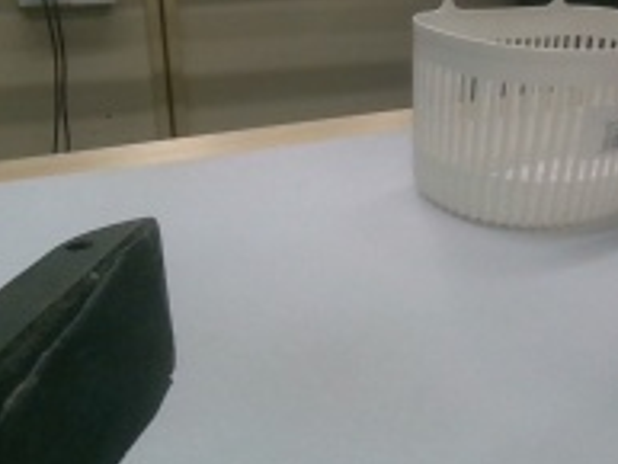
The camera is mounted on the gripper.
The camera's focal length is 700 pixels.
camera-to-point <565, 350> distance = 0.272 metres
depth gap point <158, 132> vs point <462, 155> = 1.205 metres
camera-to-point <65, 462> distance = 0.074 metres
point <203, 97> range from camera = 1.578 metres
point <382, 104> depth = 1.737 metres
